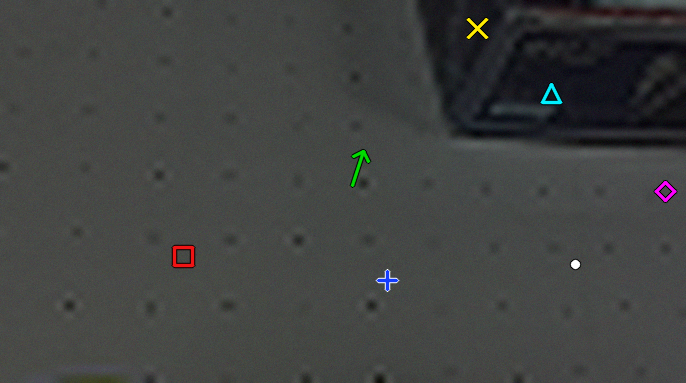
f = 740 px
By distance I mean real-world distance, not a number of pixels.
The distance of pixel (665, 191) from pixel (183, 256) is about 20.3 cm.
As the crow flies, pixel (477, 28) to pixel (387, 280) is 10.0 cm.
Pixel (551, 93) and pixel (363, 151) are 7.7 cm apart.
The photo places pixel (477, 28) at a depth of 27.6 cm.
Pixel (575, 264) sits 28.6 cm from the camera.
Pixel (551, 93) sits 28.6 cm from the camera.
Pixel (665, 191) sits 31.2 cm from the camera.
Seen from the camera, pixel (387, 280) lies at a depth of 27.0 cm.
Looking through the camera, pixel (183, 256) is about 26.2 cm away.
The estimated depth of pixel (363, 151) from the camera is 29.6 cm.
